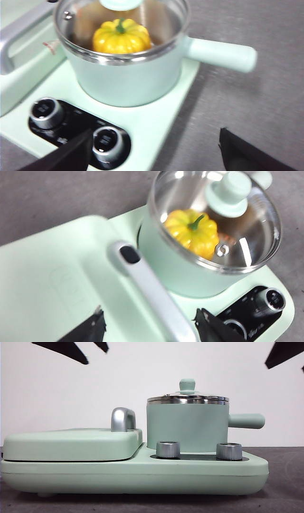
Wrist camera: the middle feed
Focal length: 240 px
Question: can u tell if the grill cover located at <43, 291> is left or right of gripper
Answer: Left.

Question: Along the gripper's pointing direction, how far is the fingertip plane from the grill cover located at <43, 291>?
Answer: 11.1 cm.

